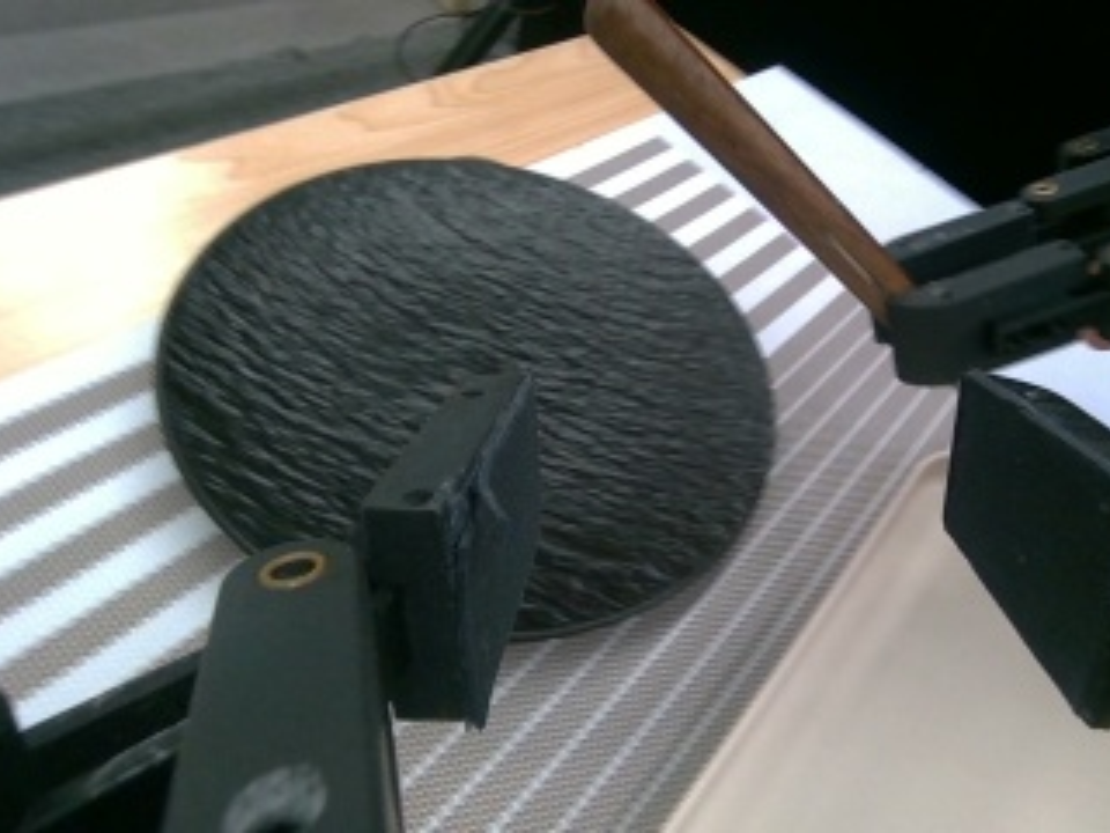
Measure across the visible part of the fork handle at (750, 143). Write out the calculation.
Actual span ≈ 1.1 cm
Edge pixels: (725, 169), (769, 125)
Apparent span = √((769 − 725)² + (169 − 125)²) = 62 px
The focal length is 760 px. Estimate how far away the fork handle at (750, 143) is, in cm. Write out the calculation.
Depth = focal length × actual span ÷ apparent span = 760 × 1.1 ÷ 62 = 13.5 cm
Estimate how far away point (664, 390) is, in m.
0.291
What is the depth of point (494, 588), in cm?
8.2
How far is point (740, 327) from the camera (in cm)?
31.0
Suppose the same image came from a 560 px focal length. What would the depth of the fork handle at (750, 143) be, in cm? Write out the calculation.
Depth = focal length × actual span ÷ apparent span = 560 × 1.1 ÷ 62 = 9.9 cm
